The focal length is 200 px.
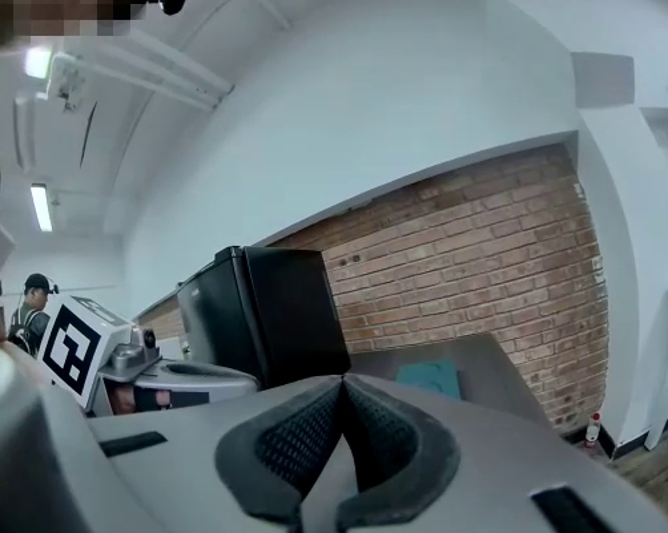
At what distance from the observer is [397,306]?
2.768 feet

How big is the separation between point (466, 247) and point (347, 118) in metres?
0.762

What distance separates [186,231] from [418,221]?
1.686 metres

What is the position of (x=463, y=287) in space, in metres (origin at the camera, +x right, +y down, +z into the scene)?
(0.522, 0.083, 0.715)

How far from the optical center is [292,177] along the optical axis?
93.6 centimetres

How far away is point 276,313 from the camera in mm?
500

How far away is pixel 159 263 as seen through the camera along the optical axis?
1.796 m

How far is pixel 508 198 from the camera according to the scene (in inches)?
24.54

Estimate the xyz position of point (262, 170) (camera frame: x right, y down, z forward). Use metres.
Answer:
(-0.394, -0.528, 1.030)

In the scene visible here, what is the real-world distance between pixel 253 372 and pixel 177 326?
1972 mm

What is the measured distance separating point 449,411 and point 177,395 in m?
0.182

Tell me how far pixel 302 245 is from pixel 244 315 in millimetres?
683

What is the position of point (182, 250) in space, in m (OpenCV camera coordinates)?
(-1.265, -0.143, 1.481)

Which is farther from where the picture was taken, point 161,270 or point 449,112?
point 161,270

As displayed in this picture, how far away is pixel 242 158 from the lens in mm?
1120

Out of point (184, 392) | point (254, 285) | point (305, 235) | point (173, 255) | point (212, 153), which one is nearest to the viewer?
point (184, 392)

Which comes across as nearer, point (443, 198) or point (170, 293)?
point (443, 198)

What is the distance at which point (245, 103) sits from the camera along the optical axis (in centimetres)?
114.6

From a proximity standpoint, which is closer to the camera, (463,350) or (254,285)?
(254,285)

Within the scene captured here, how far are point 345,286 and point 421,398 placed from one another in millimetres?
892

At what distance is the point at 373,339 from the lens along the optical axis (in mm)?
893

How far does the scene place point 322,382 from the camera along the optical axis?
9.8 cm

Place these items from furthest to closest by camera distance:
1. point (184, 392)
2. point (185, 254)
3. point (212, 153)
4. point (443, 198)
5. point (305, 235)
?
point (185, 254)
point (212, 153)
point (305, 235)
point (443, 198)
point (184, 392)
